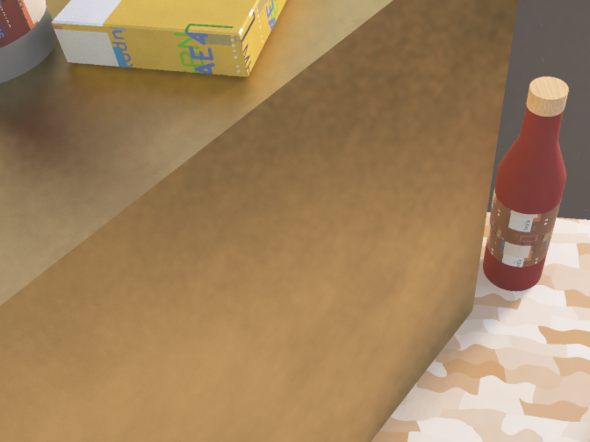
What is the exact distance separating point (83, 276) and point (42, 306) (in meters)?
0.017

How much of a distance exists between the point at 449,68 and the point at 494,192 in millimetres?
260

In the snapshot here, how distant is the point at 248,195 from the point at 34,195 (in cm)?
8.5

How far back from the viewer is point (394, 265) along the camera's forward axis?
0.459 m

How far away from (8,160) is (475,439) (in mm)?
468

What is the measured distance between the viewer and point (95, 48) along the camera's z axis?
29.4 cm

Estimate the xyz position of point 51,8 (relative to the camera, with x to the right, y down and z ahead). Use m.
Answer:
(-0.118, -0.103, 0.339)

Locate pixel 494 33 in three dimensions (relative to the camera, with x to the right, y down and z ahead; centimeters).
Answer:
(12.4, -11.6, 42.0)

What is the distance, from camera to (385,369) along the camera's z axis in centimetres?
54.2

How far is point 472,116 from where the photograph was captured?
1.481ft

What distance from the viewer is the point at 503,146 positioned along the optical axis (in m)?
1.796

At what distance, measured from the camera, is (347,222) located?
1.234ft

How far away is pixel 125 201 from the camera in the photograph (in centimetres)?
24.2

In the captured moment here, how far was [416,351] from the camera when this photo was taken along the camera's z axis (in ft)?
1.923

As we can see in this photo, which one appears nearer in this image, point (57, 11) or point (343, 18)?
point (343, 18)

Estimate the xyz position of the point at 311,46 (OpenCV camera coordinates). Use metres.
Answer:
(0.007, -0.075, 0.295)

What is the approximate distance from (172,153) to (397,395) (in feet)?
1.344

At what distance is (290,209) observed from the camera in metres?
0.324

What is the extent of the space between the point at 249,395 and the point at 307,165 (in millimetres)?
138
